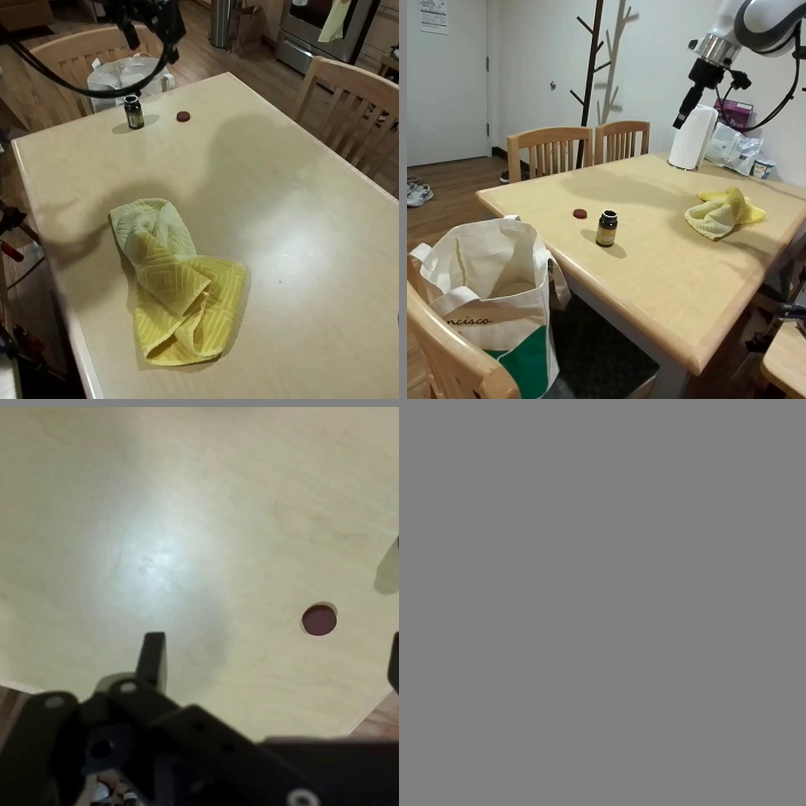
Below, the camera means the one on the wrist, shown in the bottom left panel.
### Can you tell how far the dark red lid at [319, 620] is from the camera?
19.8 inches

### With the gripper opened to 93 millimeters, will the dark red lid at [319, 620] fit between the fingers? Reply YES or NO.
YES

